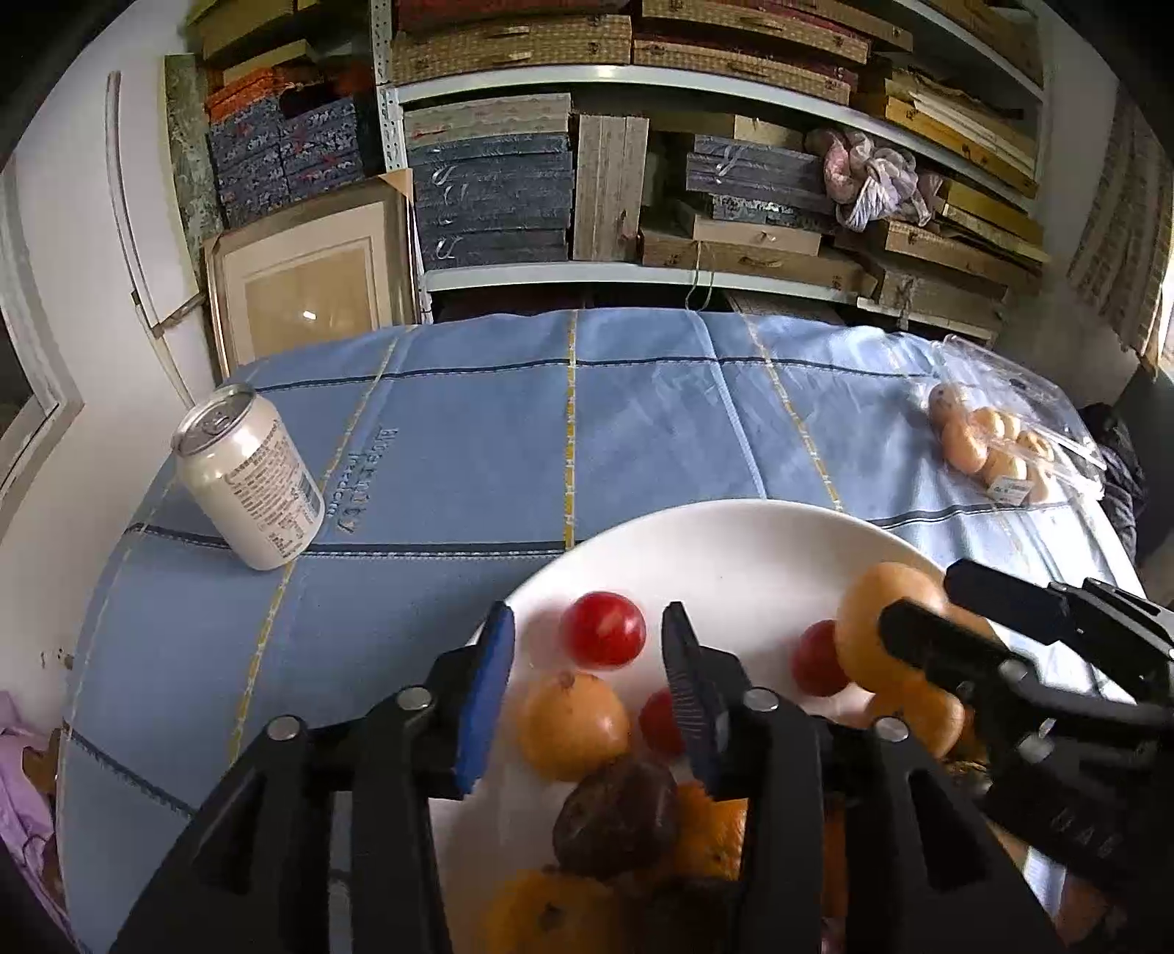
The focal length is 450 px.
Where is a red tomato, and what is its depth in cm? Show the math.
Pixel: (604, 630)
Edge pixels: (560, 631), (646, 631)
Size in the image = 646 - 560 = 86 px
True size ~ 3.0 cm
Depth = focal length * true size / size in the image = 450 * 3.0 / 86 = 15.7 cm
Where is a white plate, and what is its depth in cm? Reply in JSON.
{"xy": [698, 529], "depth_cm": 18.8}
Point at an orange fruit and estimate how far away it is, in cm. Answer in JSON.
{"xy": [573, 723], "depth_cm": 13.1}
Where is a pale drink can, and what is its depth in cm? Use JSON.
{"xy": [250, 485], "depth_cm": 16.9}
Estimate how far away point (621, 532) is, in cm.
18.2
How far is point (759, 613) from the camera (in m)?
0.185
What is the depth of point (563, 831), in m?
0.101
